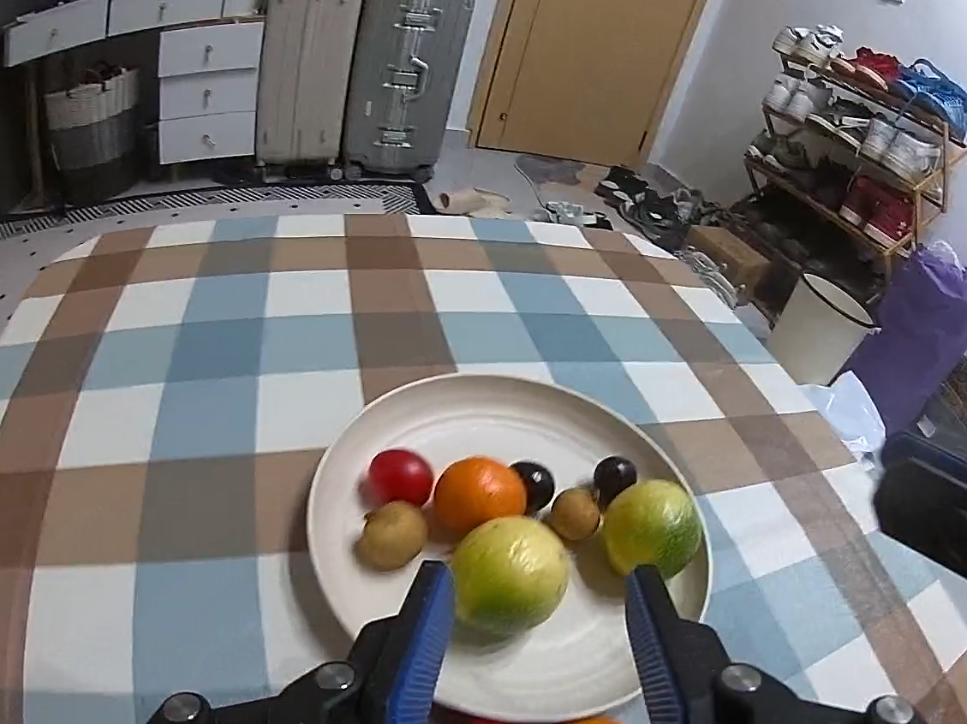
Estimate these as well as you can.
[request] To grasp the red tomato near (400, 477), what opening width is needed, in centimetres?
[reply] 3.9
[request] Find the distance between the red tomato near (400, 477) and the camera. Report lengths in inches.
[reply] 11.2
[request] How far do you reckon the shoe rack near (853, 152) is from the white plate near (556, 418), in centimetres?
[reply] 178.4
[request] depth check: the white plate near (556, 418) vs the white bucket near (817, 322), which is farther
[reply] white bucket
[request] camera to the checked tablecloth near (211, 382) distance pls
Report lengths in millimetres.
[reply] 341
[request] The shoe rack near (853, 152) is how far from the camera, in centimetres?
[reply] 140.3
